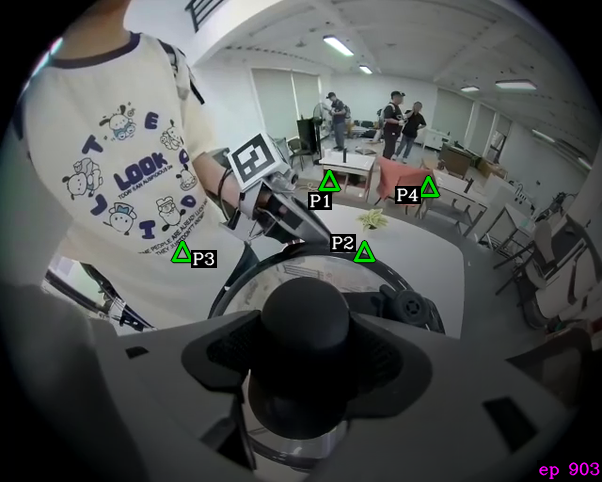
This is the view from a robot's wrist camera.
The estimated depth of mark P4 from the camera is 4.7 ft.
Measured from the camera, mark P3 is 0.8 ft away.
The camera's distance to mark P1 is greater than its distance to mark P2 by 4.8 ft.
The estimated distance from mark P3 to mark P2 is 1.6 ft.
